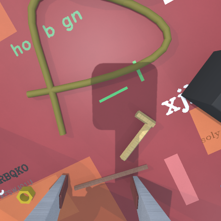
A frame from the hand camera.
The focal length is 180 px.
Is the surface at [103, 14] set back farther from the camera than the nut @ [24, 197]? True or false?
False
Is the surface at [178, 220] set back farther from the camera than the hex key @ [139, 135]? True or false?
True
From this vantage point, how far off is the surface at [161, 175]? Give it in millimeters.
Around 163 mm
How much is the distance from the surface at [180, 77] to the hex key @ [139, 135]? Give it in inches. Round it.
Around 2 in
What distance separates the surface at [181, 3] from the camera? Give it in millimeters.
Around 133 mm
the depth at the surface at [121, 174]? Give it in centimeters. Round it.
Around 16 cm
